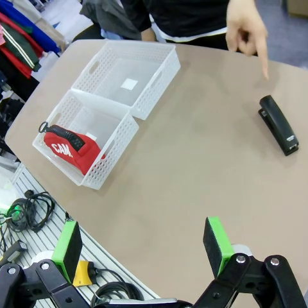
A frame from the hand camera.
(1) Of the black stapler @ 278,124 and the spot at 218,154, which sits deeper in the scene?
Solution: The spot at 218,154.
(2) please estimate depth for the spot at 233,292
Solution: 7.7 centimetres.
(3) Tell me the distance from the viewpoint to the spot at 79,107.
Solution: 72.9 centimetres.
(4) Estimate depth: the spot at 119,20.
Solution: 189.4 centimetres.
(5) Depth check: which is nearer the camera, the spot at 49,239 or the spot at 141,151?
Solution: The spot at 141,151.
